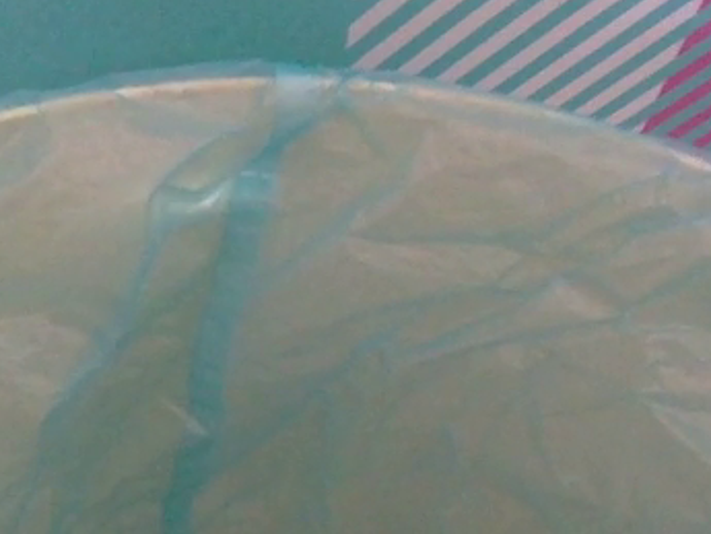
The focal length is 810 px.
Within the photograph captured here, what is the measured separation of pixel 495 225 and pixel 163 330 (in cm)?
7.9

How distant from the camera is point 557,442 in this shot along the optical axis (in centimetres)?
18.6

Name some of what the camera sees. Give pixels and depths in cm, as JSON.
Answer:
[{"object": "bin", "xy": [534, 141], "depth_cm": 16.1}]

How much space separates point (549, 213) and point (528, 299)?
0.02m

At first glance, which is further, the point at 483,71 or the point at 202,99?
the point at 483,71

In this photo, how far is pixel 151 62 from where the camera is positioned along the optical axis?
0.19 metres

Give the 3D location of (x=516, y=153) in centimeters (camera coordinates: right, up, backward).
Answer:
(3.2, 2.2, -16.3)

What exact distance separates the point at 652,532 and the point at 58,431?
0.456ft

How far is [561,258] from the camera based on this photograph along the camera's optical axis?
17.2 centimetres

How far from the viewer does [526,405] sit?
7.36 inches

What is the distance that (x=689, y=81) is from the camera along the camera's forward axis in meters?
0.22

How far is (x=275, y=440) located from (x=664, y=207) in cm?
11.2

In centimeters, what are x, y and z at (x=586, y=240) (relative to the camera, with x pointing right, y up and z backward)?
(4.7, 0.5, -16.8)

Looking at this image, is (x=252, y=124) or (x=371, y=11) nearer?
(x=252, y=124)

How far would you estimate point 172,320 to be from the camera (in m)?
0.19

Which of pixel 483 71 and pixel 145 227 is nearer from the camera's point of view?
pixel 145 227

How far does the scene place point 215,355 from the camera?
0.646ft

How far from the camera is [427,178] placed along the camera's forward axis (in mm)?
169
